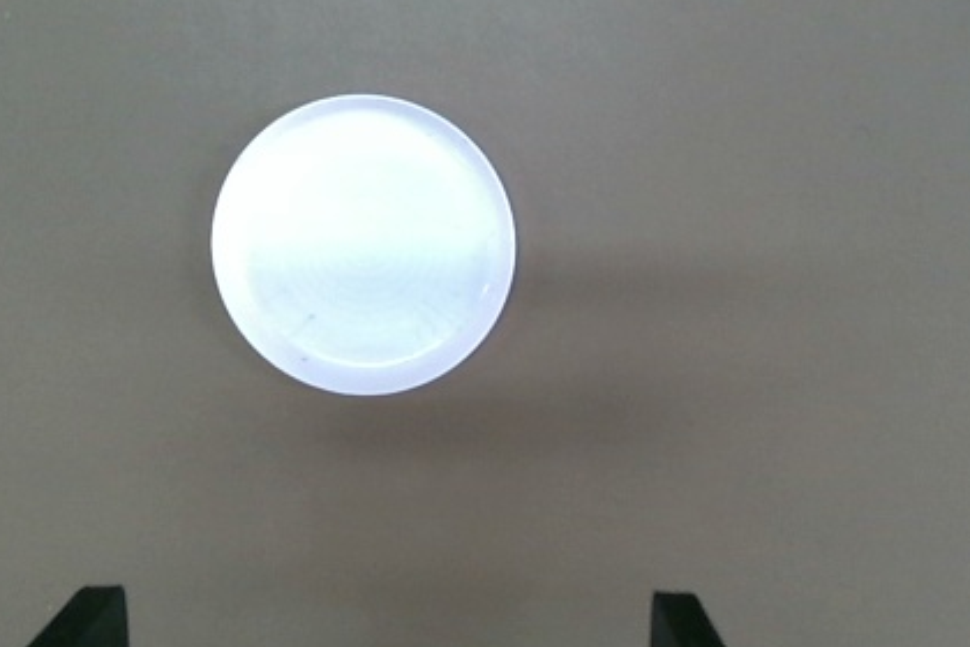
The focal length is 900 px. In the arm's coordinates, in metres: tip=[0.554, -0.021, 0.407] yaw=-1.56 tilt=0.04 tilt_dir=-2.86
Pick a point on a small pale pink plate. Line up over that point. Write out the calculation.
Small pale pink plate: pixel (363, 243)
Where the gripper would land: (424, 281)
Gap right in the picture ~ -0.037 m
Gap up in the picture ~ 0.024 m
Picture right, in the arm's axes = (cos(yaw), sin(yaw)) = (cos(-1.56), sin(-1.56)) = (0.011, -1.000)
Picture up, in the arm's axes = (-sin(yaw), cos(yaw)) = (1.000, 0.011)
Move = gap right * picture right + gap up * picture up = -0.037 * (0.011, -1.000) + 0.024 * (1.000, 0.011) = (0.024, 0.037) m
Target = tip + move = (0.554, -0.021) + (0.024, 0.037) = (0.578, 0.016) m
Length of the move = sqrt(0.024**2 + 0.037**2) = 0.044 m
Already lined up (within 0.02 m)? 0.044 >= 0.02, so no
